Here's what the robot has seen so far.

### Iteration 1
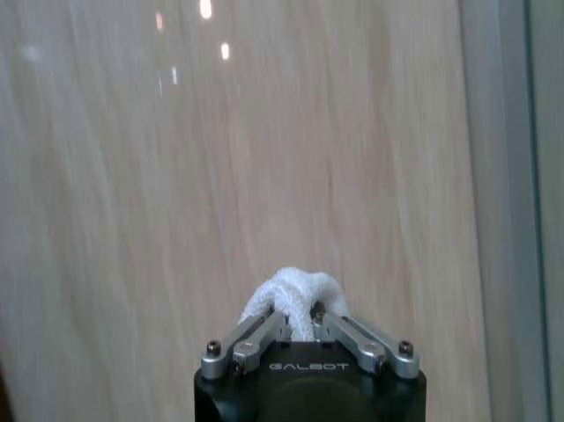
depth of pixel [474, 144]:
10.1 inches
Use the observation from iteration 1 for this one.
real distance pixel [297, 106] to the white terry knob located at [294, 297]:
5.7 inches
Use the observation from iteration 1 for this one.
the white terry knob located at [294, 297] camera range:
6.7 inches

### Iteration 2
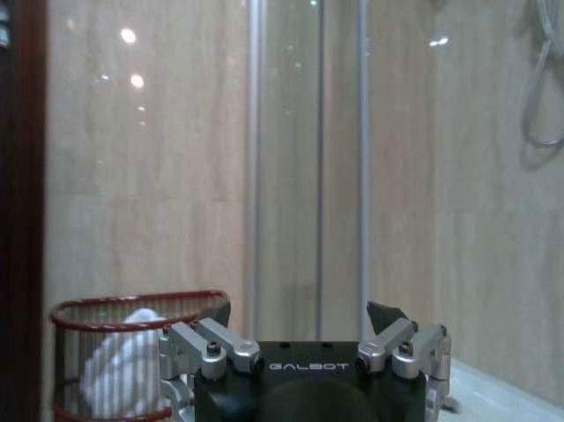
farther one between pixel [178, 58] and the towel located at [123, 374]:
Pixel [178, 58]
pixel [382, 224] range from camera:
42.3 inches
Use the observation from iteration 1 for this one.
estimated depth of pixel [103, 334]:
11.3 inches
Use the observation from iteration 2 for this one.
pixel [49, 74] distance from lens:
26.6 inches
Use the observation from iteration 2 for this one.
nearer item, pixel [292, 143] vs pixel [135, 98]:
Pixel [292, 143]
